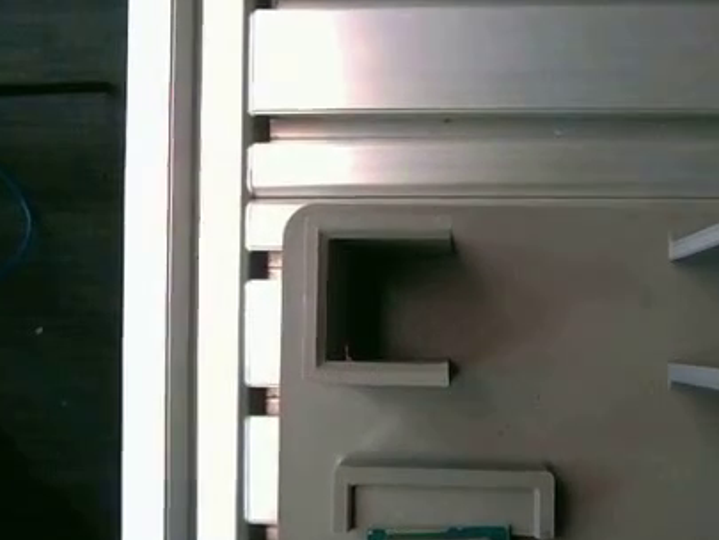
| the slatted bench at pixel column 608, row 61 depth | 0.20 m. |
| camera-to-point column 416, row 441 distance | 0.19 m. |
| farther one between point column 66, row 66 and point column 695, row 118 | Point column 66, row 66. |
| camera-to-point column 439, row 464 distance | 0.19 m. |
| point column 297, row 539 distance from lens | 0.20 m. |
